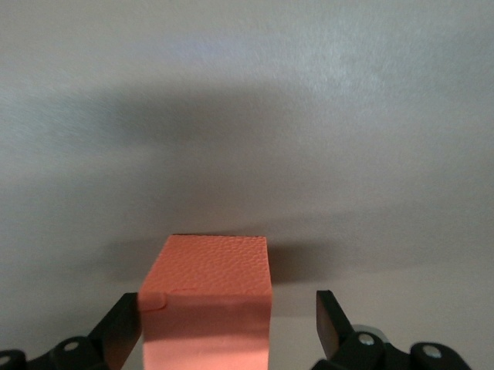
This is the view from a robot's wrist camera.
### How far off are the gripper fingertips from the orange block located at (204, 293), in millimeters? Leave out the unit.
39

